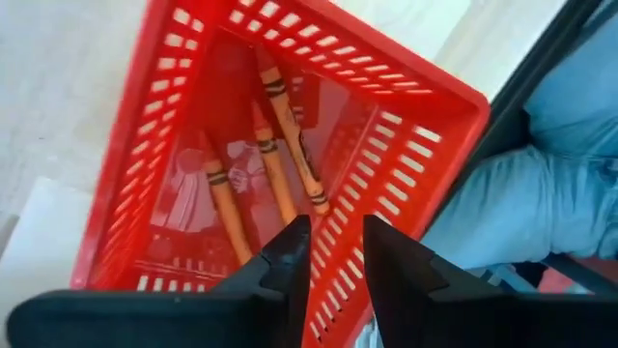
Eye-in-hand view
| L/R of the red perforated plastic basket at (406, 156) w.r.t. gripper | Right |
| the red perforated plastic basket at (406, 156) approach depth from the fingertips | 1.5 in |
